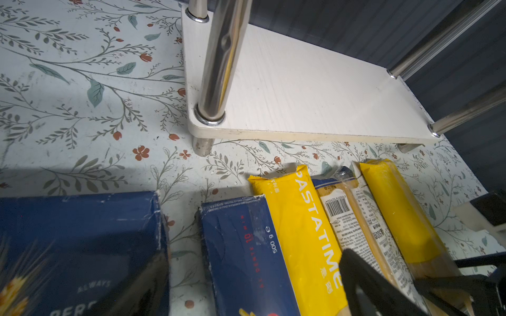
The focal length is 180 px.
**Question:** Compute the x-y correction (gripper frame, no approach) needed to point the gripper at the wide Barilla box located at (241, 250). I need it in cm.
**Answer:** left: 0.9 cm / down: 4.9 cm

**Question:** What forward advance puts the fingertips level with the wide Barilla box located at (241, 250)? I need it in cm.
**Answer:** 4.3 cm

